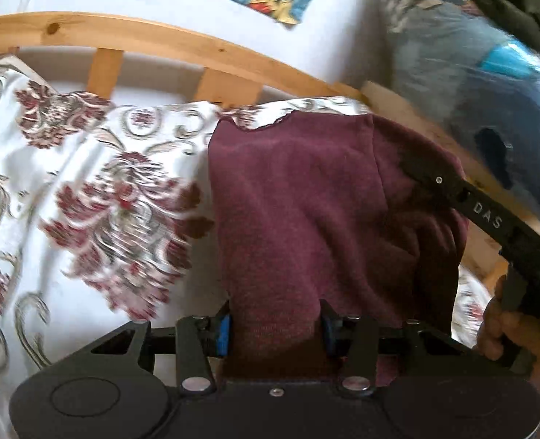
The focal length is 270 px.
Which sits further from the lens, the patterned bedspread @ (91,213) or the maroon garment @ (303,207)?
the patterned bedspread
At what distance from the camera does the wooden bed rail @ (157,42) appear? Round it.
13 inches
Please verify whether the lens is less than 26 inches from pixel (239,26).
yes
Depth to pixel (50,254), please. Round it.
6 inches
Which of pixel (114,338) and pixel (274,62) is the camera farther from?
pixel (274,62)
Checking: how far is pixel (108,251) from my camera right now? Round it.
8 inches
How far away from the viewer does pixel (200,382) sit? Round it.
2 inches
